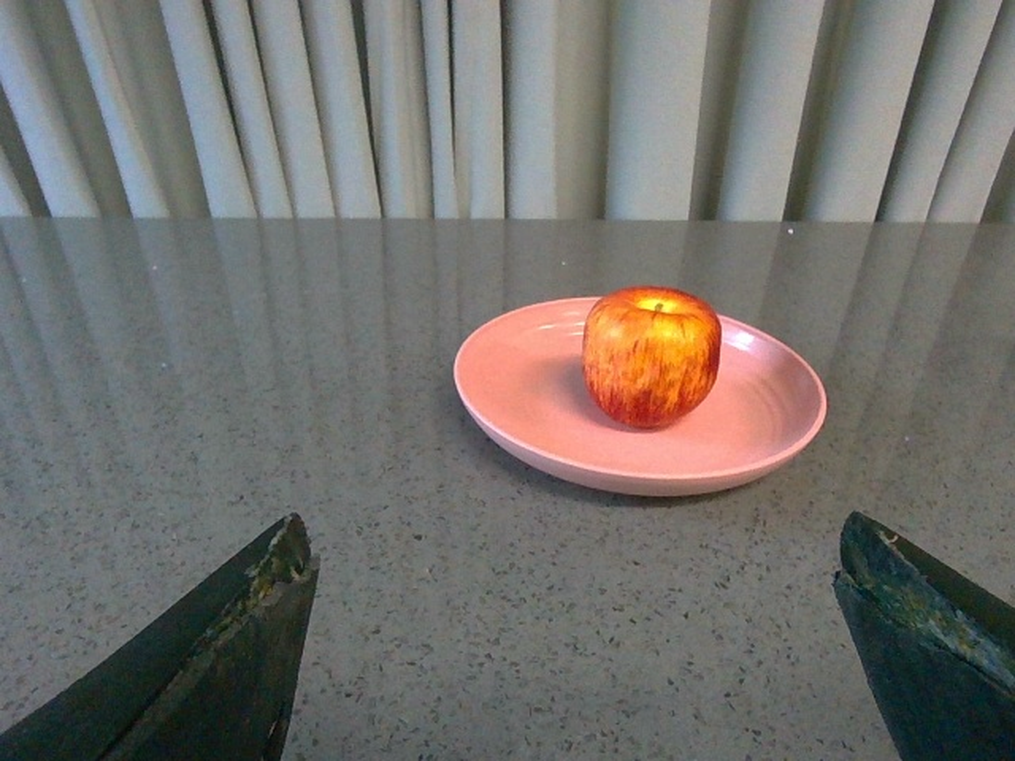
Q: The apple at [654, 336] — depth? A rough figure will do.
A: about 29 centimetres
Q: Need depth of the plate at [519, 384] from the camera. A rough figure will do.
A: about 37 centimetres
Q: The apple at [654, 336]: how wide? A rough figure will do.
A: about 7 centimetres
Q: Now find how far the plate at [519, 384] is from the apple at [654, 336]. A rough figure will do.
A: about 10 centimetres
